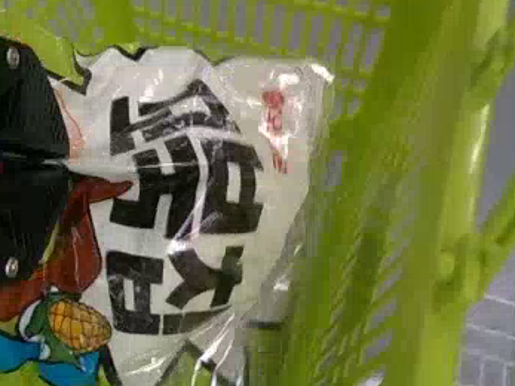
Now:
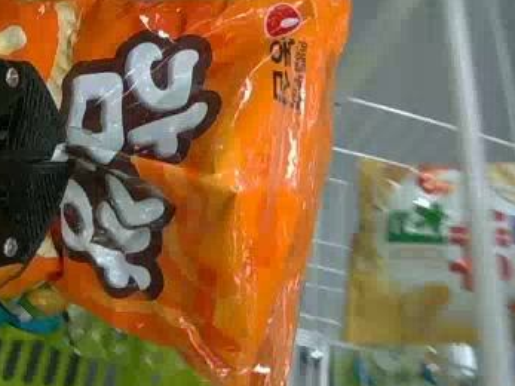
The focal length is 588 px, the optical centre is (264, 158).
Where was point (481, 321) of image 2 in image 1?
out of view
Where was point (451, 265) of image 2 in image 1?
out of view
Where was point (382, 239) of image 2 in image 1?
out of view
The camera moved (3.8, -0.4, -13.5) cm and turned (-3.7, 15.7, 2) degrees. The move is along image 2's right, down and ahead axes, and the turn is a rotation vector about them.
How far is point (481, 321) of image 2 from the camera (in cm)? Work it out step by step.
Same point in image 1: out of view, so can't triangulate
Depth by eye ≈ 23.1 cm
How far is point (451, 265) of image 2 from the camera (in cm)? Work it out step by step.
Same point in image 1: out of view, so can't triangulate
Depth by eye ≈ 48.9 cm
